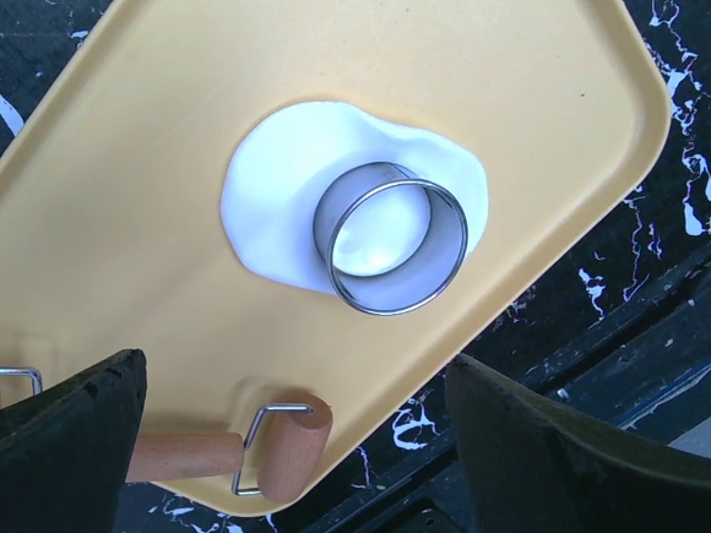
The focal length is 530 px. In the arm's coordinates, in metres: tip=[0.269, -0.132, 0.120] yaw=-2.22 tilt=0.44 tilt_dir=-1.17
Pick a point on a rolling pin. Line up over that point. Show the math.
Rolling pin: pixel (175, 456)
Going straight down, the gripper lands at: (245, 238)
Error right in the image ~ -0.040 m
Error up in the image ~ -0.099 m
Image right, in the arm's axes = (cos(yaw), sin(yaw)) = (cos(-2.22), sin(-2.22)) = (-0.605, -0.797)
Image up, in the arm's axes = (-sin(yaw), cos(yaw)) = (0.797, -0.605)
Move = error right * image right + error up * image up = -0.040 * (-0.605, -0.797) + (-0.099) * (0.797, -0.605) = (-0.055, 0.092) m
Goal = tip + move = (0.269, -0.132) + (-0.055, 0.092) = (0.214, -0.040) m
Length of the move = sqrt((-0.055)**2 + 0.092**2) = 0.107 m
Lined up to begin with (within 0.02 m)? 0.107 >= 0.02, so no
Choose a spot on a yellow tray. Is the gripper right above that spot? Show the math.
Yellow tray: pixel (85, 266)
Going straight down, the gripper lands at: (245, 238)
Error right in the image ~ -0.068 m
Error up in the image ~ -0.008 m
Image right, in the arm's axes = (cos(yaw), sin(yaw)) = (cos(-2.22), sin(-2.22)) = (-0.605, -0.797)
Image up, in the arm's axes = (-sin(yaw), cos(yaw)) = (0.797, -0.605)
Move = error right * image right + error up * image up = -0.068 * (-0.605, -0.797) + (-0.008) * (0.797, -0.605) = (0.035, 0.059) m
Goal = tip + move = (0.269, -0.132) + (0.035, 0.059) = (0.304, -0.073) m
Length of the move = sqrt(0.035**2 + 0.059**2) = 0.069 m
Lined up (within 0.02 m)? 0.069 >= 0.02, so no
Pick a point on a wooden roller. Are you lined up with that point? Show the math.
Wooden roller: pixel (298, 429)
Going straight down, the gripper lands at: (245, 238)
Error right in the image ~ 0.019 m
Error up in the image ~ -0.091 m
Image right, in the arm's axes = (cos(yaw), sin(yaw)) = (cos(-2.22), sin(-2.22)) = (-0.605, -0.797)
Image up, in the arm's axes = (-sin(yaw), cos(yaw)) = (0.797, -0.605)
Move = error right * image right + error up * image up = 0.019 * (-0.605, -0.797) + (-0.091) * (0.797, -0.605) = (-0.084, 0.040) m
Goal = tip + move = (0.269, -0.132) + (-0.084, 0.040) = (0.185, -0.092) m
Length of the move = sqrt((-0.084)**2 + 0.040**2) = 0.093 m
Lined up (within 0.02 m)? 0.093 >= 0.02, so no
